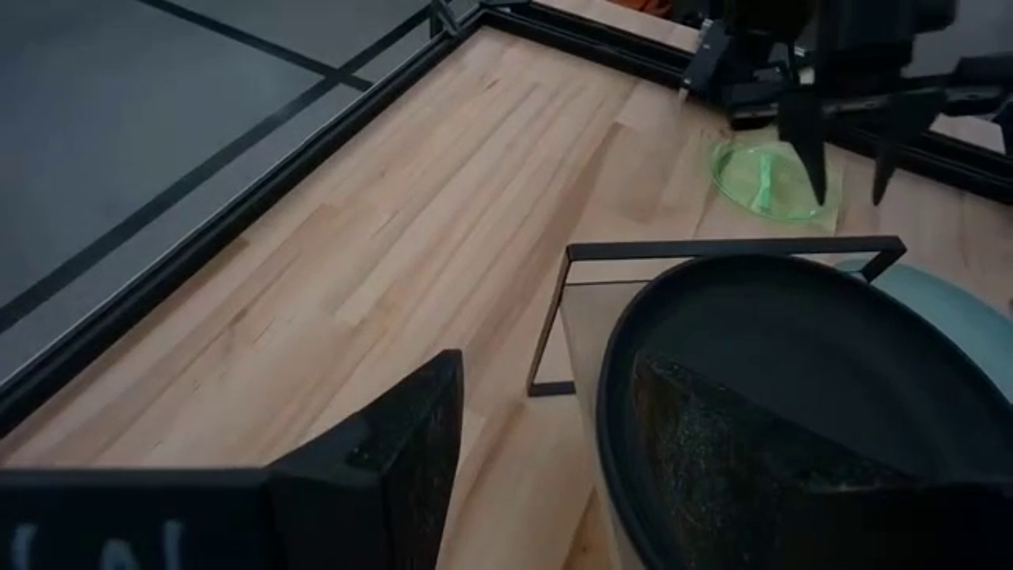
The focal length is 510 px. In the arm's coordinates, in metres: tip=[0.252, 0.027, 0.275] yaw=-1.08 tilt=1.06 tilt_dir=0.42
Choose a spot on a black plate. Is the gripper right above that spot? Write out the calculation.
Black plate: at (771, 323)
Spot straight below the gripper: below the picture
Gap right in the picture: about 0.138 m
Gap up in the picture: about 0.102 m
Picture right, in the arm's axes = (cos(yaw), sin(yaw)) = (cos(-1.08), sin(-1.08)) = (0.471, -0.882)
Picture up, in the arm's axes = (-sin(yaw), cos(yaw)) = (0.882, 0.471)
Move = gap right * picture right + gap up * picture up = 0.138 * (0.471, -0.882) + 0.102 * (0.882, 0.471) = (0.155, -0.074) m
Target = tip + move = (0.252, 0.027) + (0.155, -0.074) = (0.407, -0.047) m
Length of the move = sqrt(0.155^2 + (-0.074)^2) = 0.172 m
Lined up (within 0.02 m)? 0.172 >= 0.02, so no
